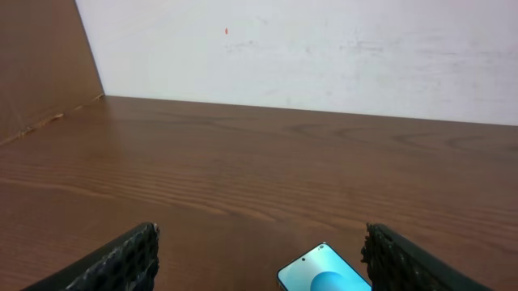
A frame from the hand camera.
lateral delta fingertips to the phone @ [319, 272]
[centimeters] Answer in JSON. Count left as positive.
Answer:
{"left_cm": -5.7}
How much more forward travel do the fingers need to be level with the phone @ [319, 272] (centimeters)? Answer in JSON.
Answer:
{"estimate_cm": 10.3}
